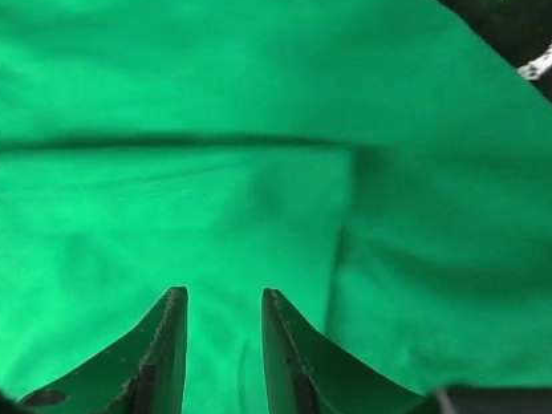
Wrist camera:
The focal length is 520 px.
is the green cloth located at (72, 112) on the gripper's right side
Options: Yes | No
No
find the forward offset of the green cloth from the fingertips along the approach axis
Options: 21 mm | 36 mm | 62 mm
62 mm
